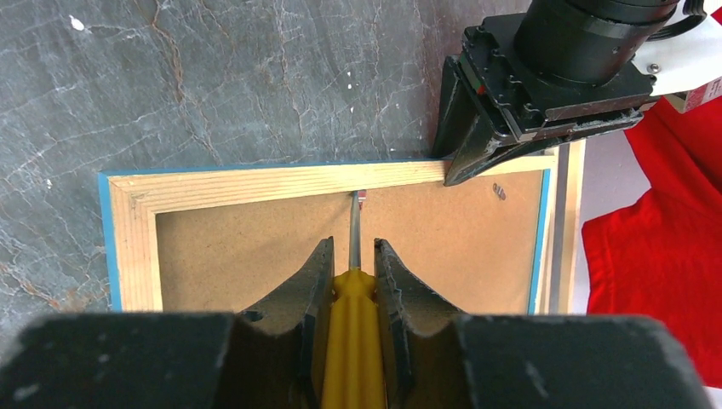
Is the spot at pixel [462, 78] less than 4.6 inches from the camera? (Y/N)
N
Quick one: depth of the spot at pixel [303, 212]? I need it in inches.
8.0
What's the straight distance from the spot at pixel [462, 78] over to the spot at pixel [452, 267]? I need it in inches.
6.3
